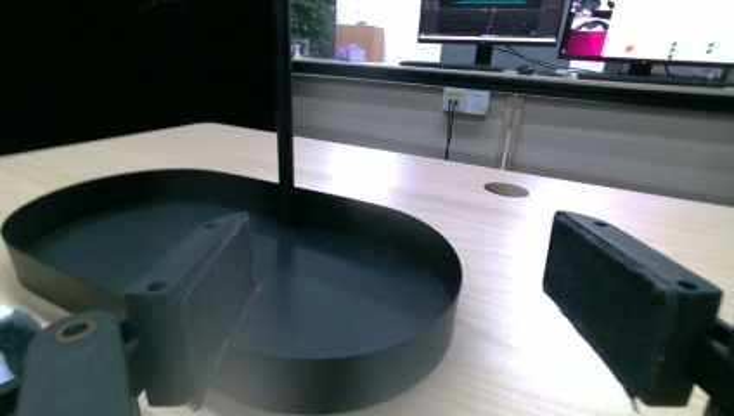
If you measured straight from the point at <97, 56> to the point at <516, 99> with a ruler, what would you get, in centimetres? Return JSON.
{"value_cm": 121.8}
Is the point at <551, 97> less than 50 cm away from where the picture was taken? Return JSON.
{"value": false}
How far away from the viewer does the point at <630, 215> sit, in centimetres? Return JSON.
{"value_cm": 37.4}
Find the depth of the point at <293, 344>. (Unit: centimetres) Return JSON.
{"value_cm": 18.3}
camera to the point at <516, 99> distance pls
(Unit: centimetres) Return JSON.
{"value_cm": 128.0}
What's the camera depth reading for the point at <97, 56>, in centimetres? Return JSON.
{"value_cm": 89.0}
